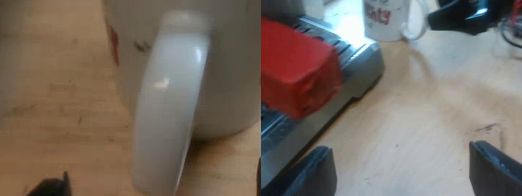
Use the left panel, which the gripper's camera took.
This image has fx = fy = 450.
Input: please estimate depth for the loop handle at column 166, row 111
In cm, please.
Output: The depth is 12.6 cm.
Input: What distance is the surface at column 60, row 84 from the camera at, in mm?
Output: I'd estimate 229 mm.
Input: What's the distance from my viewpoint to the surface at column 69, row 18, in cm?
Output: That's 25.5 cm.
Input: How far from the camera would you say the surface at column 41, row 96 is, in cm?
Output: Its depth is about 22.5 cm.
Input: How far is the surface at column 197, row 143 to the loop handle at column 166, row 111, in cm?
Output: It comes to 8.4 cm.
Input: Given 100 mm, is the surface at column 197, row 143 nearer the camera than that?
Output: No.
